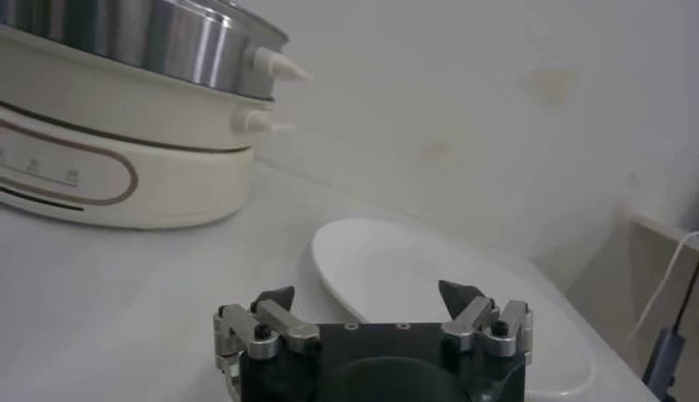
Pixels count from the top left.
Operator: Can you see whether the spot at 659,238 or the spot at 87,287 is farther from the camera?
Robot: The spot at 659,238.
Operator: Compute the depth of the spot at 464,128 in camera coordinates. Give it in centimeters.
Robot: 68.3 cm.
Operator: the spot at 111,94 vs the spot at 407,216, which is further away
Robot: The spot at 407,216.
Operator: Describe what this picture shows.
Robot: A black and silver gripper faces a white plate on a white surface, with a cream and metal kitchen appliance to the left and a marked white wall behind.
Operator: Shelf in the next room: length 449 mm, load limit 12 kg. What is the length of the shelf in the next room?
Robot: The shelf in the next room is 449 mm long.
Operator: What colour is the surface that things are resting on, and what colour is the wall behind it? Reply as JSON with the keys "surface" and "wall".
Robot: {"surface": "white", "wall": "white"}
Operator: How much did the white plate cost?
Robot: Can't tell from the photo.
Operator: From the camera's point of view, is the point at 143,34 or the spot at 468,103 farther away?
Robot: The spot at 468,103.
